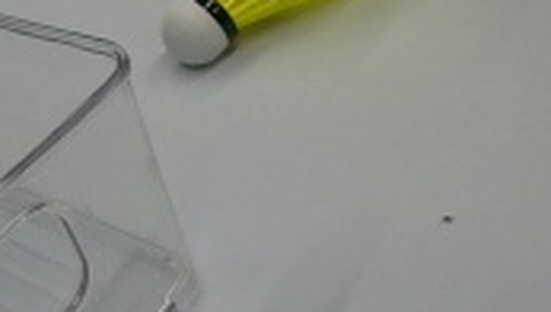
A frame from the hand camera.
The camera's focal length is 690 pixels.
Seen from the camera, which is farther off, pixel x=1, y=122 or pixel x=125, y=23? Answer in JSON.
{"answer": "pixel x=125, y=23"}
Seen from the camera, which is farther off, pixel x=466, y=195 or pixel x=320, y=65? Answer in JSON.
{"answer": "pixel x=320, y=65"}
Seen from the camera, which is farther off, pixel x=195, y=211 or pixel x=132, y=11? Answer in JSON.
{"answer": "pixel x=132, y=11"}
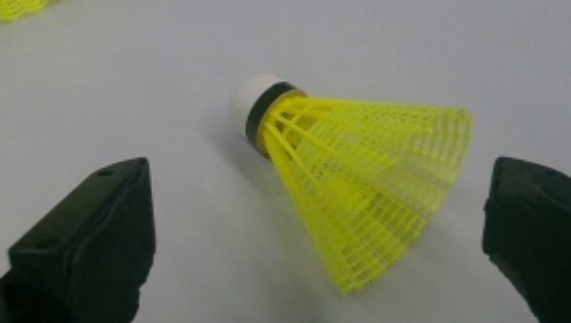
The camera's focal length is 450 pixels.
Seen from the camera, which is farther off, pixel x=322, y=299 or pixel x=473, y=27? Answer in JSON.
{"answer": "pixel x=473, y=27"}
Seen from the camera, which is farther off, pixel x=369, y=105 or pixel x=549, y=43? Answer in JSON.
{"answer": "pixel x=549, y=43"}
Seen from the camera, which is farther off, pixel x=526, y=195 or pixel x=54, y=74? Answer in JSON.
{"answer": "pixel x=54, y=74"}
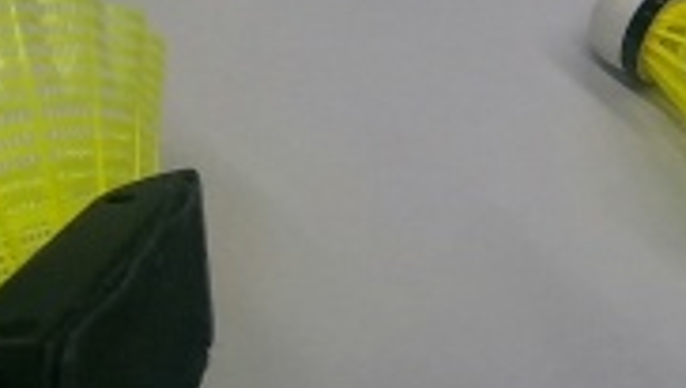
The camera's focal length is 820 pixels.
Seen from the camera, which is farther off, pixel x=680, y=16 or pixel x=559, y=359? Answer in JSON.
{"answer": "pixel x=680, y=16"}
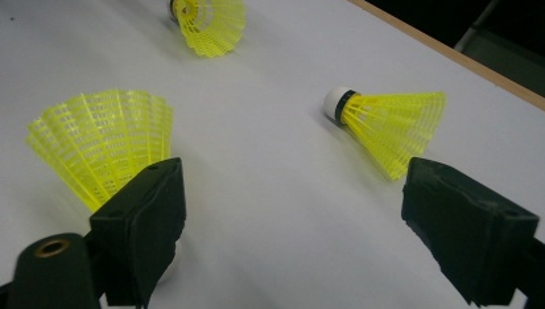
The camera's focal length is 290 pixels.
Seen from the camera, which is farther off, pixel x=263, y=97 or pixel x=539, y=85? Answer in JSON.
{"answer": "pixel x=539, y=85"}
